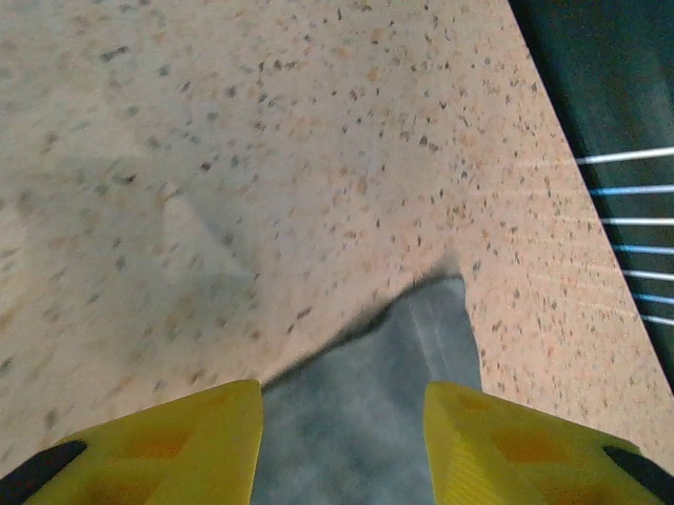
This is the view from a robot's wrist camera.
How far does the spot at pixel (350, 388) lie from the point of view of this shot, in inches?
Roughly 5.1 in.
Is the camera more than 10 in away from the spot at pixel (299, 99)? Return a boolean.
False
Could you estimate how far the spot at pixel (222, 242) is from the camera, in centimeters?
Roughly 10.7 cm.
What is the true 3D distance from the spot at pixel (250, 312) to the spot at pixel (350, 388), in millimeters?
Roughly 42 mm.
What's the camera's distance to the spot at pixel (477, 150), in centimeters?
Roughly 14.8 cm.
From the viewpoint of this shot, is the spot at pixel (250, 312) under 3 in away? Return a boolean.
False
